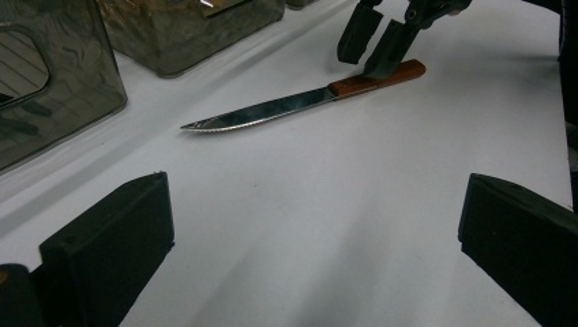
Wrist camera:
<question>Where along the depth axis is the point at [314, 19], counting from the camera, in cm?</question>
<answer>30.0</answer>
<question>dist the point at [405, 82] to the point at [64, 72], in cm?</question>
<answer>23.4</answer>
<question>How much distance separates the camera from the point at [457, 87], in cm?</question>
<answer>25.7</answer>
